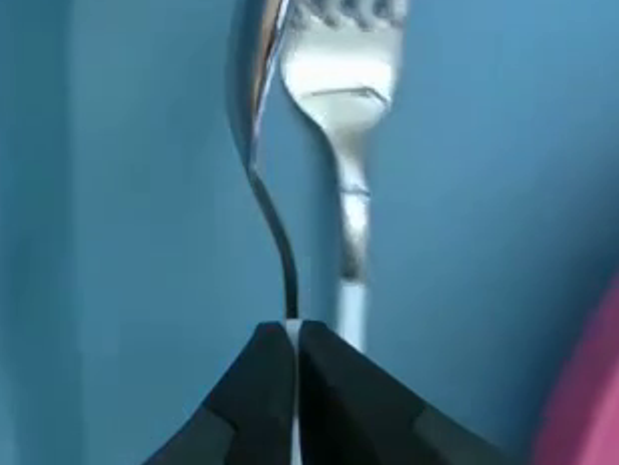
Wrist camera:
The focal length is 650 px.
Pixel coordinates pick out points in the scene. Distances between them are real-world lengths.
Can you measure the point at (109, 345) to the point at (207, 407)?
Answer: Around 5.8 centimeters.
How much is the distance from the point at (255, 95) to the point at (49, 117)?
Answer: The distance is about 4.1 centimeters.
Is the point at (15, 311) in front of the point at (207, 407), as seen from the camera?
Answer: No
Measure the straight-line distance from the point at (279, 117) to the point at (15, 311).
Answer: ~6.5 centimeters
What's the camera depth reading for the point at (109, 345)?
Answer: Estimated at 12.4 centimeters.
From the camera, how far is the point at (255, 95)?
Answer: The camera is 13.2 centimeters from the point at (255, 95).
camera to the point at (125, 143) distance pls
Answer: Roughly 12.3 centimeters from the viewpoint.
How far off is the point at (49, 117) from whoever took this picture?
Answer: About 11.5 centimeters from the camera.
